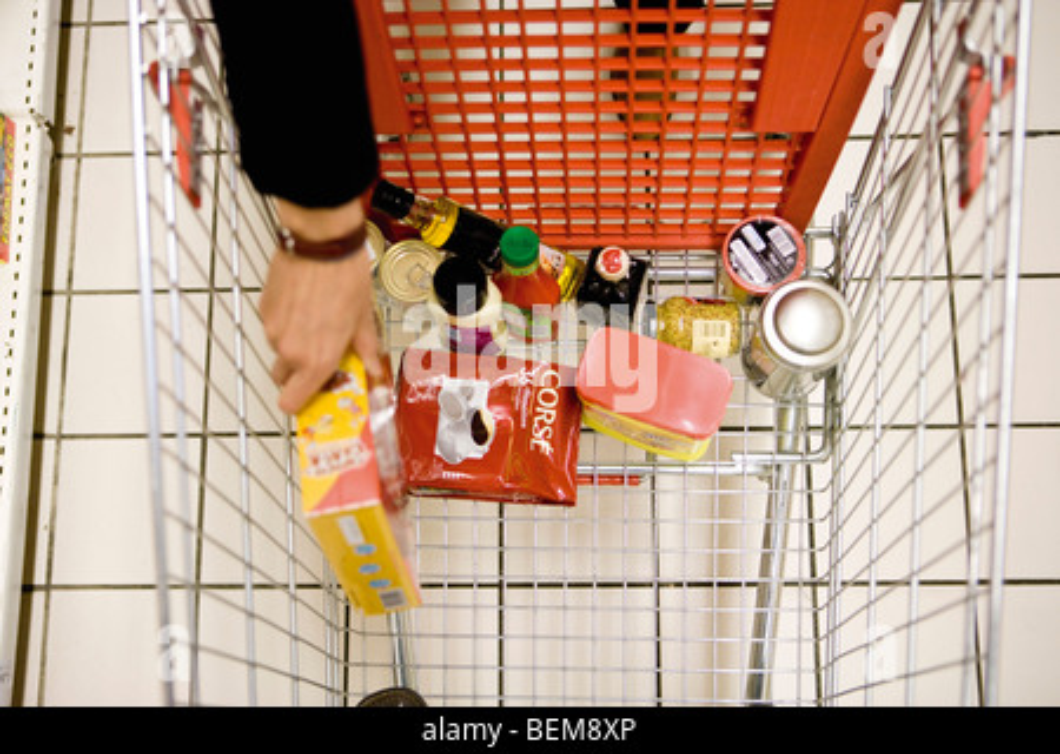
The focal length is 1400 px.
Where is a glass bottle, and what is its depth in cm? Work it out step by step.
Pixel: (444, 222)
Endpoints: (373, 192), (498, 250)
Apparent span = √((498 − 373)² + (250 − 192)²) = 138 px
Real span ≈ 11.6 cm
Distance = focal length × real span ÷ apparent span = 1400 × 11.6 ÷ 138 = 117.7 cm
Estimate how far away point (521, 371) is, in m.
1.162
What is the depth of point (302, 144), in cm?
88.4
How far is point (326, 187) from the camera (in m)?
0.900
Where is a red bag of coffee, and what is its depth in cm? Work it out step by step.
Pixel: (488, 427)
Endpoints: (399, 401), (575, 451)
Apparent span = √((575 − 399)² + (451 − 401)²) = 183 px
Real span ≈ 15.1 cm
Distance = focal length × real span ÷ apparent span = 1400 × 15.1 ÷ 183 = 115.5 cm
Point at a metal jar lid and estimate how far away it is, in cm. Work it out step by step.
Pixel: (806, 326)
Endpoints: (771, 293), (839, 359)
Apparent span = √((839 − 771)² + (359 − 293)²) = 95 px
Real span ≈ 7.6 cm
Distance = focal length × real span ÷ apparent span = 1400 × 7.6 ÷ 95 = 112.0 cm
